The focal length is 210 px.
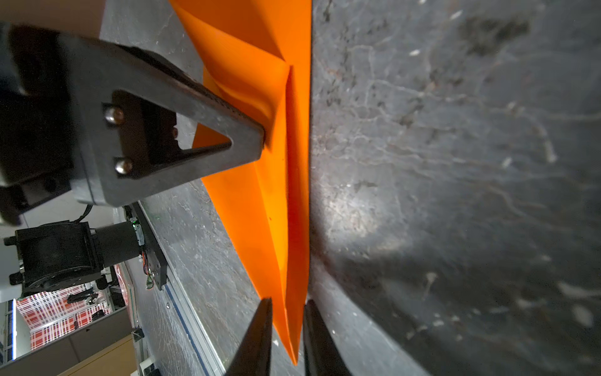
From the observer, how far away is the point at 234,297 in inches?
7.29

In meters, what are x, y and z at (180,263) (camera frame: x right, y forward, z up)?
(-0.142, 0.280, -0.092)

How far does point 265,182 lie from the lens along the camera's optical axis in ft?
0.408

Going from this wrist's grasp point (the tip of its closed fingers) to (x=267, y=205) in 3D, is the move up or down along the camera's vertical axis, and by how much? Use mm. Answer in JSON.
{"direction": "up", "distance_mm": 41}

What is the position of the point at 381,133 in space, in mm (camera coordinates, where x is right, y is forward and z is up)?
(35, 78, 19)

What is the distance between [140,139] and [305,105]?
0.081m

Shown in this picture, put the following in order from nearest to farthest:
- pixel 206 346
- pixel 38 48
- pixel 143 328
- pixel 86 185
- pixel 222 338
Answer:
pixel 38 48
pixel 86 185
pixel 222 338
pixel 206 346
pixel 143 328

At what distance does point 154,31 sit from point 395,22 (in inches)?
9.31

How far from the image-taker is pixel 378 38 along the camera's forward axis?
7.3 centimetres

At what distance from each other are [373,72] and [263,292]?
12.6 centimetres

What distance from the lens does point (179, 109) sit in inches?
3.64

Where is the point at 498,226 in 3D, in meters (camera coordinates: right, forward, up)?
(0.061, 0.061, -0.010)

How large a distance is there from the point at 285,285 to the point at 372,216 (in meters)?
0.059

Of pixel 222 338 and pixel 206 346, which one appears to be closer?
pixel 222 338

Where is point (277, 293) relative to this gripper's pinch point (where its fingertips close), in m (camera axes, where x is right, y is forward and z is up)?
(-0.005, 0.035, -0.009)

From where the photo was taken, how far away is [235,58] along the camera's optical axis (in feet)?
0.367

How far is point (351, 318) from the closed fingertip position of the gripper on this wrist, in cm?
3.4

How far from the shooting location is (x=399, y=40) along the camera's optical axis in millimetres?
69

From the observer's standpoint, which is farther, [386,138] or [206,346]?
[206,346]

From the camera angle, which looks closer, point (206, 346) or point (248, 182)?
point (248, 182)

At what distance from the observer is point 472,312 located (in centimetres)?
6.8

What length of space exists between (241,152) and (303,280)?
70 millimetres

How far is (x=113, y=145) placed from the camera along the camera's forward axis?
0.092 m

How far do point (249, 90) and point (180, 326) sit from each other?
35.1 centimetres

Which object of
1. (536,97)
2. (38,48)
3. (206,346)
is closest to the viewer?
(536,97)

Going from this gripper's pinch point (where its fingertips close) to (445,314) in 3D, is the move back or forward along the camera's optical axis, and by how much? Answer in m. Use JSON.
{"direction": "back", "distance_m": 0.021}

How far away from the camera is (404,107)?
0.071m
